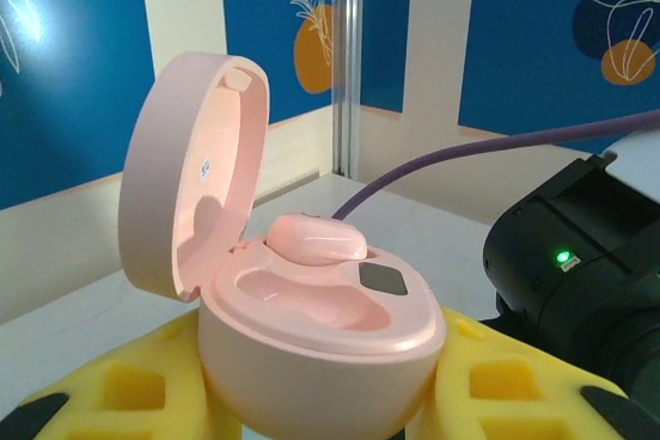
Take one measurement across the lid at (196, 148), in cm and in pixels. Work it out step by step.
True size: about 3.9 cm
Edges: (165, 295), (216, 55)
Apparent size = sqrt((216 - 165)^2 + (295 - 55)^2) = 245 px
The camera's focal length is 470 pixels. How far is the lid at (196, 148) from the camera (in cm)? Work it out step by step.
Distance from the camera = focal length * true size / apparent size = 470 * 3.9 / 245 = 7.5 cm
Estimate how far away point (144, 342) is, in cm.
7.4
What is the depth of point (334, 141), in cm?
97.4
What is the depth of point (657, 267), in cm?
14.7
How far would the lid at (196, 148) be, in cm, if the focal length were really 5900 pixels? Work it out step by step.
Distance from the camera = focal length * true size / apparent size = 5900 * 3.9 / 245 = 93.9 cm
